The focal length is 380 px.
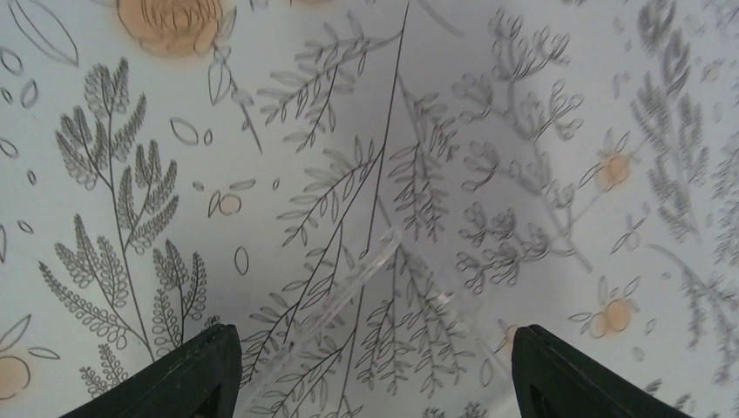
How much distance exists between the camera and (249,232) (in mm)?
108

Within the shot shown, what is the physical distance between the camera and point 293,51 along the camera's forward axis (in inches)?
4.41

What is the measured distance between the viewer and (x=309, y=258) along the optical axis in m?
0.113

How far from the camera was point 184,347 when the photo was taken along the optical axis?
0.253ft

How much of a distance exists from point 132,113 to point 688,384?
228mm

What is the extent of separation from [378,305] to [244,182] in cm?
5.5

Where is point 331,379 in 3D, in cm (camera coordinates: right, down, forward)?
(-1.2, 5.2, 11.5)

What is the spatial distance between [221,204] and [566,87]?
0.128 m

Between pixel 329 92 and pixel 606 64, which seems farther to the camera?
pixel 606 64

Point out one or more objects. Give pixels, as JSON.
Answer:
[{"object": "clear transparent strip", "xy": [349, 288]}]

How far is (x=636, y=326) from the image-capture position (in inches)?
5.88

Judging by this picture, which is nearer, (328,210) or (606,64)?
(328,210)

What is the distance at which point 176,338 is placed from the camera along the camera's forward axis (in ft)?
0.337

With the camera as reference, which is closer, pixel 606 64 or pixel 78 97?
pixel 78 97

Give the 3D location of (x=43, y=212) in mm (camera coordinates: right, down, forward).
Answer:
(-83, 1, 94)

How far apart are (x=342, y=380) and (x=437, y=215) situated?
0.060 m

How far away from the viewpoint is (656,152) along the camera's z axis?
0.153 m

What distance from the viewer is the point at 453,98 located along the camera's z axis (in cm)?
12.7
